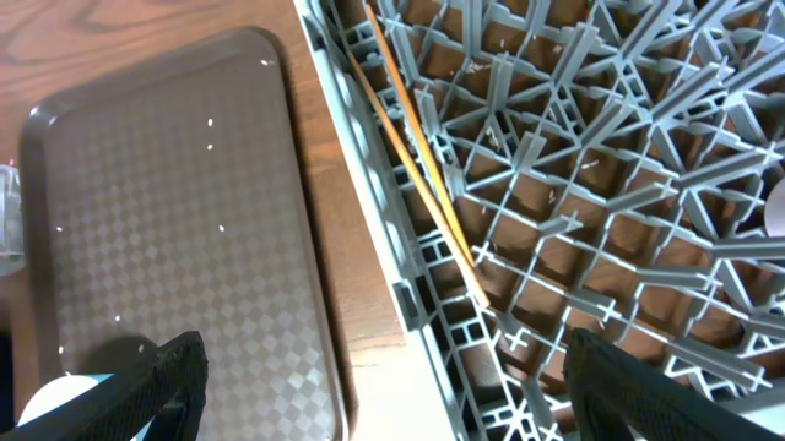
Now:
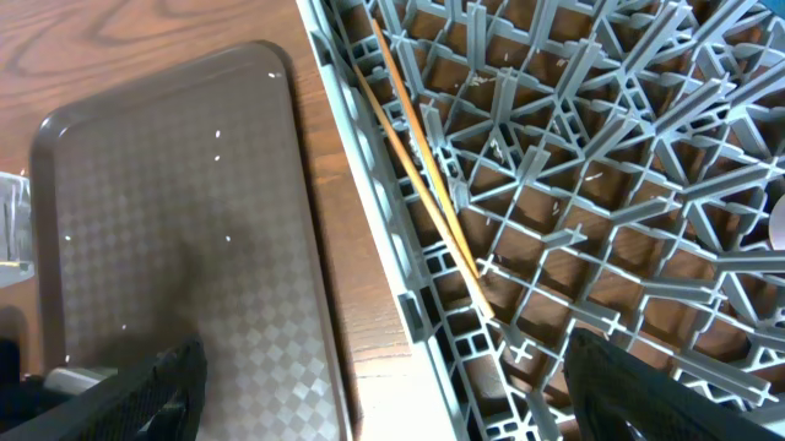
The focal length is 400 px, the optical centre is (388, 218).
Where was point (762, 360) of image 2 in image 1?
[755, 347]
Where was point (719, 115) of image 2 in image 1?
[716, 102]
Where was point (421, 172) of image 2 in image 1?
[416, 160]
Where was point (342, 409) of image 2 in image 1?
[338, 398]
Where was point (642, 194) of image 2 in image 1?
[638, 181]
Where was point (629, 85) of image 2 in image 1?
[627, 71]
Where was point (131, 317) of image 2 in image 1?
[125, 308]
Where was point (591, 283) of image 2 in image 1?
[587, 271]
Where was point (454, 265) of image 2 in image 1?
[449, 253]
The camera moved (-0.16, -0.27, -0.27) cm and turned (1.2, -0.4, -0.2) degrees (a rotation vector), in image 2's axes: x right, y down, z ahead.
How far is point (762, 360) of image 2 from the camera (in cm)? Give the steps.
Same point in image 1: (755, 347)
Lens distortion: small
With the camera's turn undone = (755, 347) rotated by (-1.2, 0.4, 0.2) degrees = (762, 358)
Parallax in y = 358 − 360 = -2 px, too small to triangulate
Depth by eye ≈ 26.7 cm
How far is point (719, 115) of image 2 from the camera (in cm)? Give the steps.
Same point in image 1: (716, 102)
Lens distortion: small
With the camera's turn undone = (716, 102) rotated by (-1.2, 0.4, 0.2) degrees = (719, 112)
Parallax in y = 112 − 115 = -3 px, too small to triangulate
Depth by eye ≈ 28.8 cm
